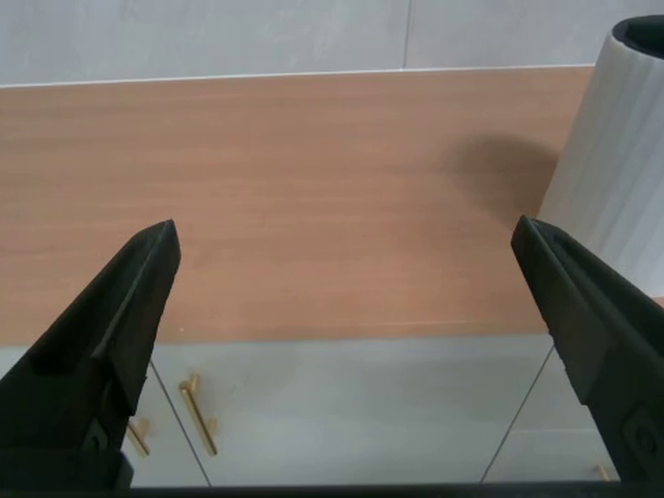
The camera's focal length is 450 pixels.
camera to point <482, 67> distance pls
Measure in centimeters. 84.9 centimeters, roughly.
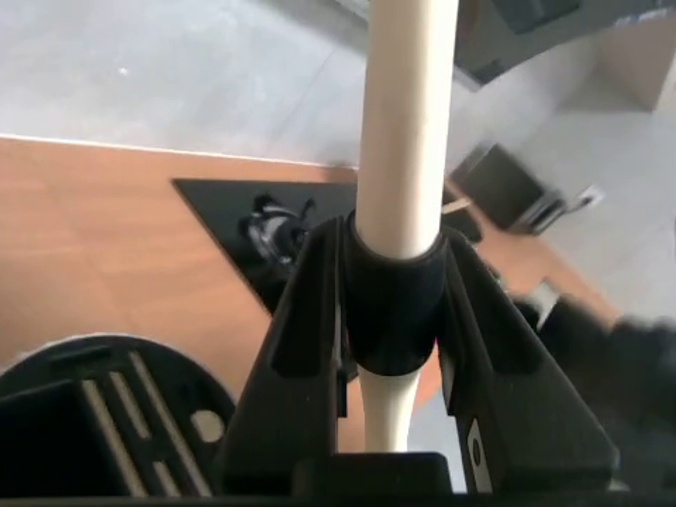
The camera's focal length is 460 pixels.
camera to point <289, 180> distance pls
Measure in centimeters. 98.8 centimeters, roughly.
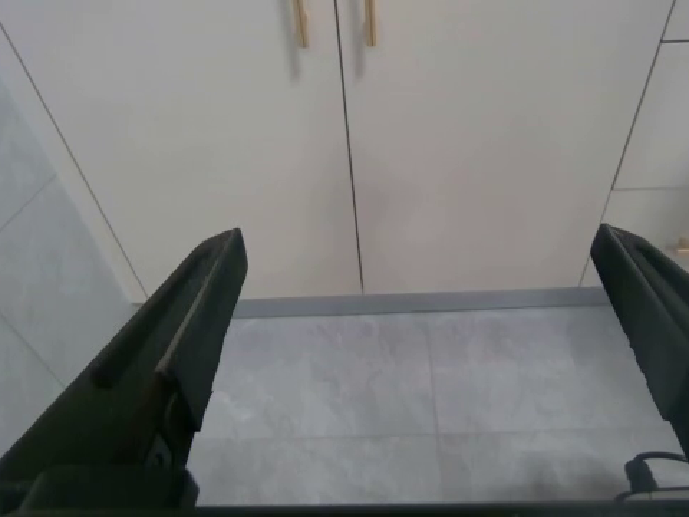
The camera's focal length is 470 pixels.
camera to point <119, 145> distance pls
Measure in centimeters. 69.6 centimeters, roughly.
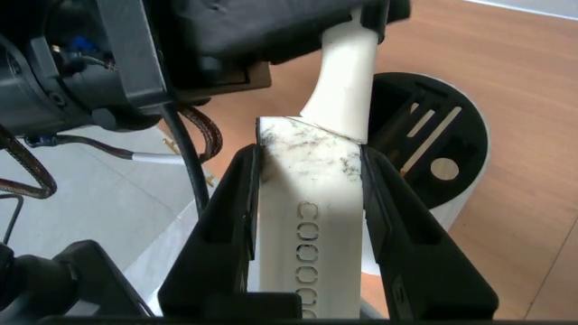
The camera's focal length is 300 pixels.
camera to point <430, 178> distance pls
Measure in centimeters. 23.0 centimeters, roughly.
